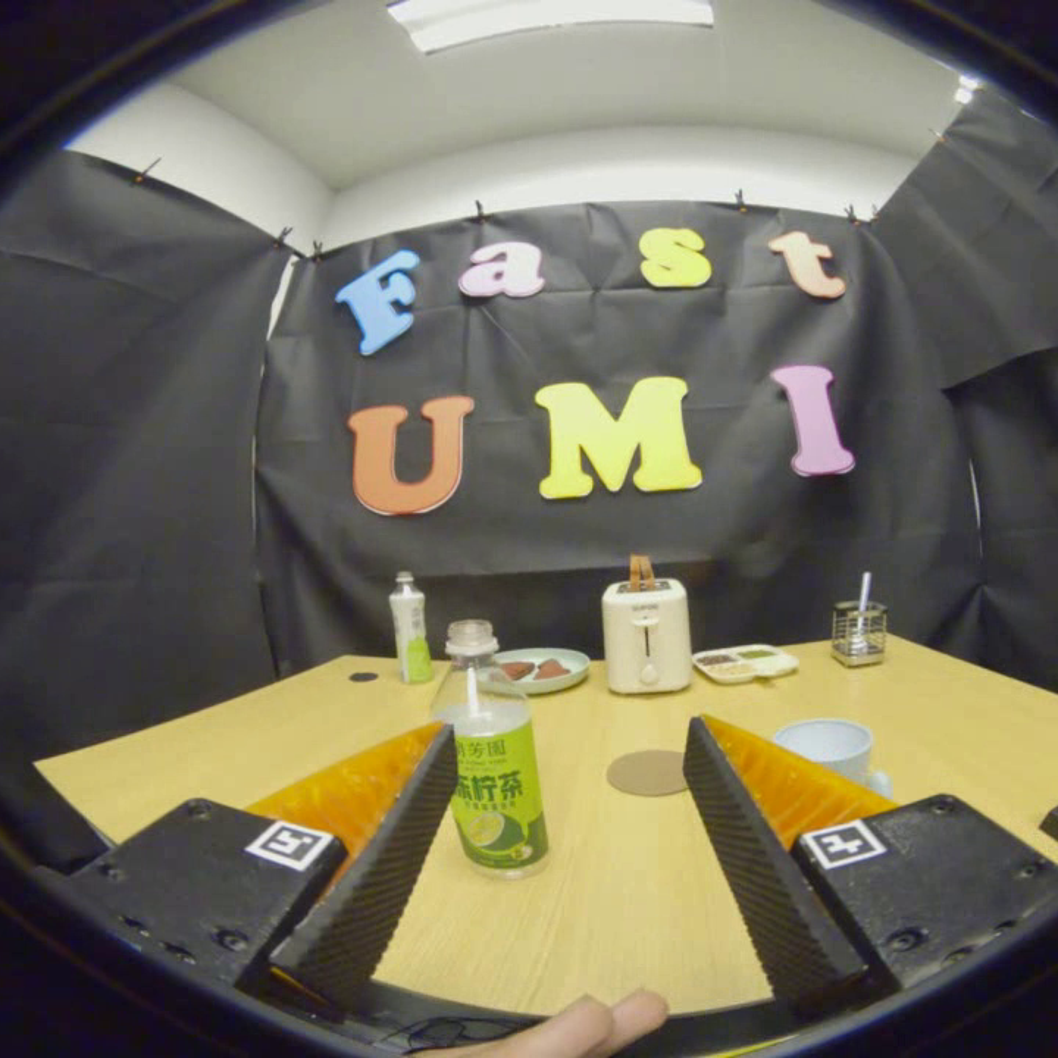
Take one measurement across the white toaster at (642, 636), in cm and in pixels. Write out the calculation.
Real size ≈ 12.0 cm
Endpoints: (604, 639), (689, 633)
Apparent size = √((689 − 604)² + (639 − 633)²) = 85 px
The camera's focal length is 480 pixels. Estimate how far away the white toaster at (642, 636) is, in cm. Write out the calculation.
Depth = focal length × real size ÷ apparent size = 480 × 12.0 ÷ 85 = 67.8 cm
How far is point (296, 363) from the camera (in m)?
0.98
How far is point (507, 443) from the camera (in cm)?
98.9
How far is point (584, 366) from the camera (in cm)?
99.7
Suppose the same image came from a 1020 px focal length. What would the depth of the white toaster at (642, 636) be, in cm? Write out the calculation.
Depth = focal length × real size ÷ apparent size = 1020 × 12.0 ÷ 85 = 144.0 cm
